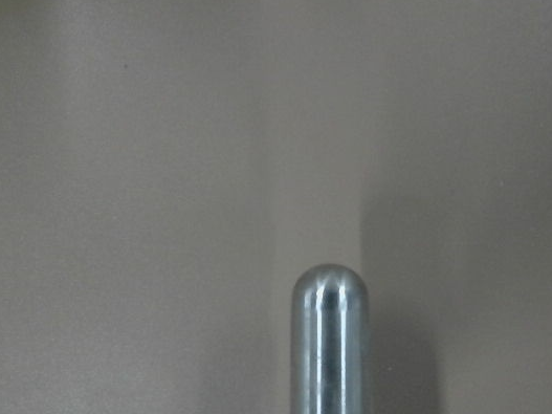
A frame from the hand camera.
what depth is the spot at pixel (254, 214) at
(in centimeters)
19.5
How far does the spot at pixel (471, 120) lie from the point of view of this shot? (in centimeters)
18.8
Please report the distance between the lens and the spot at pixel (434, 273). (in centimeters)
19.0
